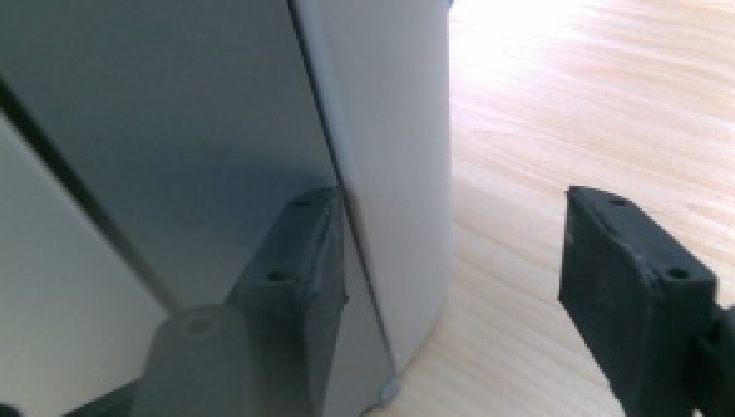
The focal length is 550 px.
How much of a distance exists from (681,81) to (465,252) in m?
0.151

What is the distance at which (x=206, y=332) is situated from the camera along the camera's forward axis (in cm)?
6.6

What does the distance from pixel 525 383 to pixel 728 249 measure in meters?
0.097

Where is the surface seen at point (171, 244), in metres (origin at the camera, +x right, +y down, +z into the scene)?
(-0.030, 0.006, 0.086)

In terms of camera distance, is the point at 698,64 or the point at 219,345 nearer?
the point at 219,345

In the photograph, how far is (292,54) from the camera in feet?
0.283

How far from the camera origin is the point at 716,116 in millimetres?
242

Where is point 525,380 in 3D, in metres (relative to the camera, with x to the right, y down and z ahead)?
(0.053, 0.057, 0.179)

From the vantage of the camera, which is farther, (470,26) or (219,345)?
(470,26)

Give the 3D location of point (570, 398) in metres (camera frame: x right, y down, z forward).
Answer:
(0.066, 0.061, 0.173)

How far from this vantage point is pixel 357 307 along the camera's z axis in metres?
0.146

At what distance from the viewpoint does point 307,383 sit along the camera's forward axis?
74 millimetres

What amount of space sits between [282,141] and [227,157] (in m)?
0.010

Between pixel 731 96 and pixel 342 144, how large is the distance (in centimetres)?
23.7

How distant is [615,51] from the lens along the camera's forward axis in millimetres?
284

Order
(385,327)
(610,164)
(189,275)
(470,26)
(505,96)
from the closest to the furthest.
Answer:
(189,275) < (385,327) < (610,164) < (505,96) < (470,26)

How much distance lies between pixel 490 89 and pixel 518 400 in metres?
0.162

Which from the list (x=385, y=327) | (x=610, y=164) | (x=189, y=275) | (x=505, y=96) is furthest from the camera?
(x=505, y=96)

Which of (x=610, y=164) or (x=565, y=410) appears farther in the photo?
(x=610, y=164)

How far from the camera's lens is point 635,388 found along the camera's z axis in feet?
0.248

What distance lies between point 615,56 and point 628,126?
0.187 feet

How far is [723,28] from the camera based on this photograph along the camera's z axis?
0.931ft

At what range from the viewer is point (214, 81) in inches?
3.14
